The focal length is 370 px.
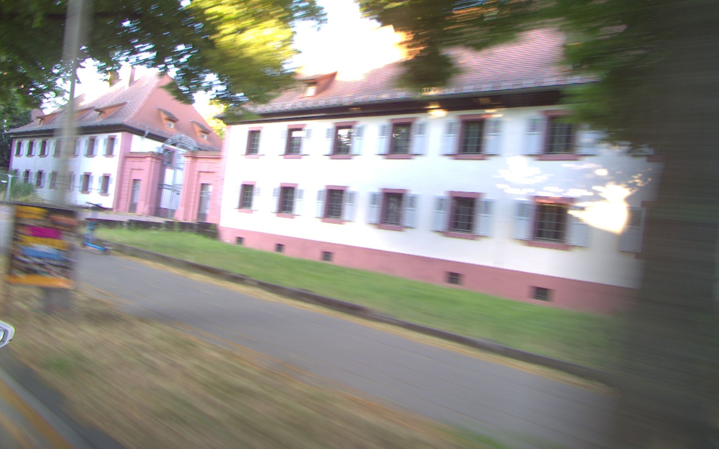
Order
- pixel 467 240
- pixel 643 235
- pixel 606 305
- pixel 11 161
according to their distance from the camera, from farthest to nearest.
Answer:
pixel 11 161 > pixel 467 240 > pixel 606 305 > pixel 643 235

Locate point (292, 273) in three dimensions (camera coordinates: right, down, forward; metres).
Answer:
(-1.94, 1.05, 10.41)

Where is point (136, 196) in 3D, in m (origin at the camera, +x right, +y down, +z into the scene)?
(-17.11, -2.75, 28.10)

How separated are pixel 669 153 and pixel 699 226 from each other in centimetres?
31

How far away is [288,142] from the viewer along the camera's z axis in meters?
19.5

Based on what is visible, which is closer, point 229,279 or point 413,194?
point 229,279

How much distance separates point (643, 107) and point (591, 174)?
12.8 m

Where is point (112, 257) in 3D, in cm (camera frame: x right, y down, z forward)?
(-613, 56, 910)

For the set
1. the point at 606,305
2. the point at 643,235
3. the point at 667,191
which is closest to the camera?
the point at 667,191

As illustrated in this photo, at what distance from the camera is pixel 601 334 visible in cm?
719

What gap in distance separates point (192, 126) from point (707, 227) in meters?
38.3

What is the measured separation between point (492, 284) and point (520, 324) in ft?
21.8

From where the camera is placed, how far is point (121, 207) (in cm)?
2803

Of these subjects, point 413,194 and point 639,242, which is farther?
point 413,194

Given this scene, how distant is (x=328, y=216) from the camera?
1797 cm

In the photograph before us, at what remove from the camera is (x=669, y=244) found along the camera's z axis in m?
1.32

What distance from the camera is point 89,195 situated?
30306mm

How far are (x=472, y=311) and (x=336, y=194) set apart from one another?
14775mm

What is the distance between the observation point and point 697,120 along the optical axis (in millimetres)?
1288

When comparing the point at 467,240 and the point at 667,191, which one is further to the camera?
the point at 467,240

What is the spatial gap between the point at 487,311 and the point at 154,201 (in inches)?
1013

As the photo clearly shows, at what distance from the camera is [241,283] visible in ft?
25.2

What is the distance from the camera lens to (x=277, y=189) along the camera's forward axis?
19.6m
